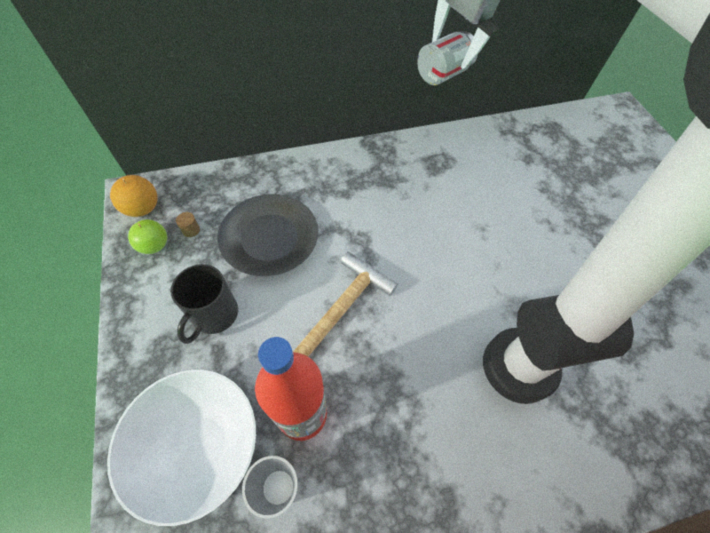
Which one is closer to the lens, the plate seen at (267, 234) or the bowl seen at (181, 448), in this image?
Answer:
The bowl is closer.
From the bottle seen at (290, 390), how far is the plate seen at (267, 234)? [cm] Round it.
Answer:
I get 42 cm.
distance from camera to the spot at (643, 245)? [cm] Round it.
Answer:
35 cm from the camera.
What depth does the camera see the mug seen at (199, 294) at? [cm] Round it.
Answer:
69 cm, roughly.
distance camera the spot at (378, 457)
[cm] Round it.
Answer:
Roughly 59 cm from the viewpoint.
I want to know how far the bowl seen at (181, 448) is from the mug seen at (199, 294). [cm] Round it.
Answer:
The distance is about 24 cm.
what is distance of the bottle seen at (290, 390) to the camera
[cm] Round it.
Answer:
Depth: 41 cm.
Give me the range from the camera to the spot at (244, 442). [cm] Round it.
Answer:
Around 57 cm.
